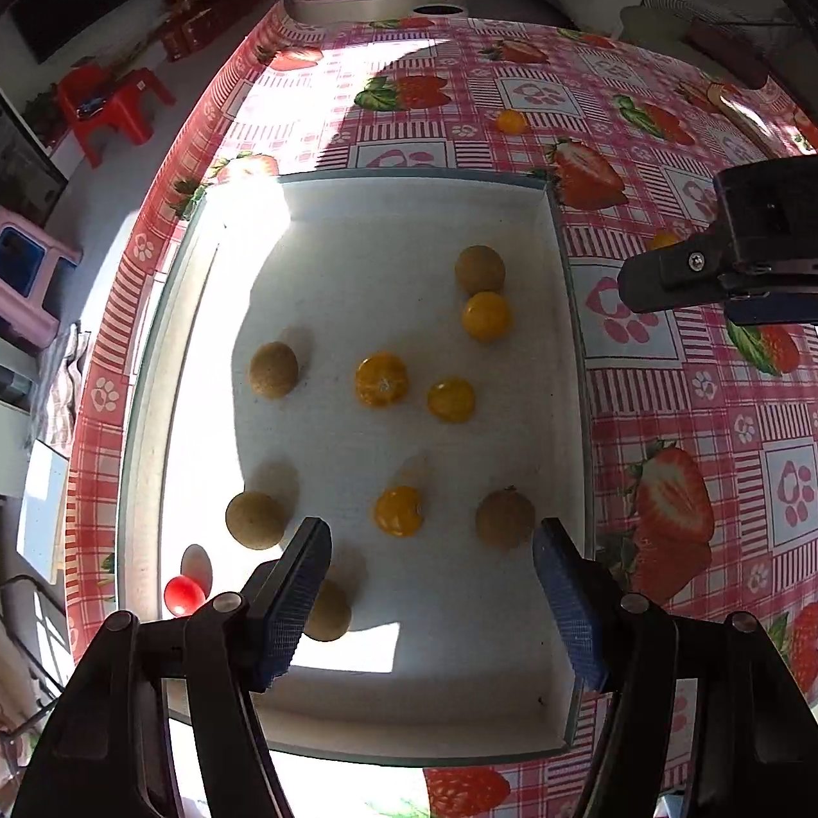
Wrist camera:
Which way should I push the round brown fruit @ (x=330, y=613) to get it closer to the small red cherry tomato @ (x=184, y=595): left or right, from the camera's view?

left

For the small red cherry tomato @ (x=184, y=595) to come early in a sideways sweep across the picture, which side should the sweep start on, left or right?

left

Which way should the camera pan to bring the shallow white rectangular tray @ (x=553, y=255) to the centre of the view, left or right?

right

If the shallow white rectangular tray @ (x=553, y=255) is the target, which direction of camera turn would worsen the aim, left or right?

left

